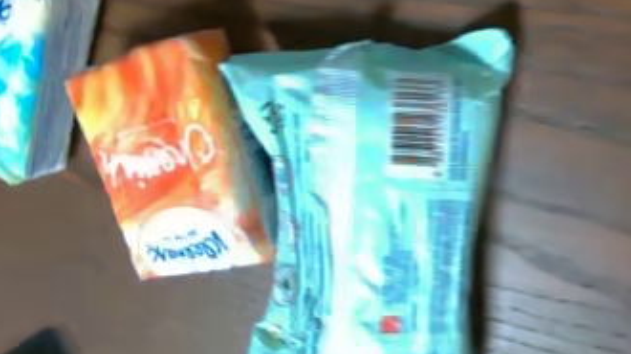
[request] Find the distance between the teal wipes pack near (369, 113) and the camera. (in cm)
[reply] approx. 16.6 cm
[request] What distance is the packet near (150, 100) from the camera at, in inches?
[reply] approx. 7.5 in
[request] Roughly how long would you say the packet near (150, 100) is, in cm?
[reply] approx. 7.3 cm
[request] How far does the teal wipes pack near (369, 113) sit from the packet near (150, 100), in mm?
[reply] approx. 72 mm
